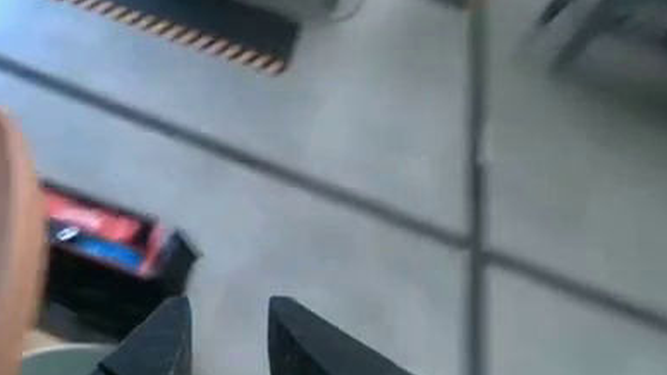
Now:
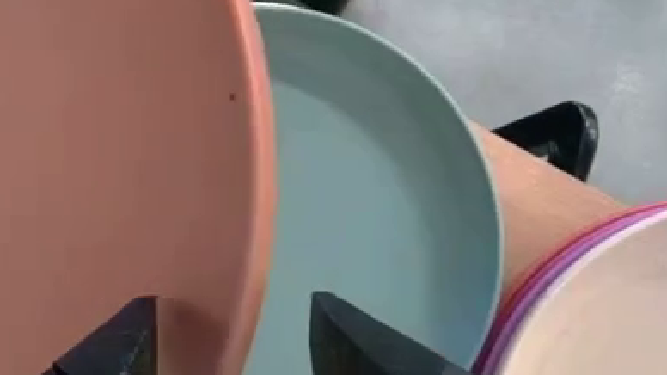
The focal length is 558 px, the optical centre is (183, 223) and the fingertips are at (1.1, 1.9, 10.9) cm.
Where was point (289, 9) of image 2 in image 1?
[82, 347]
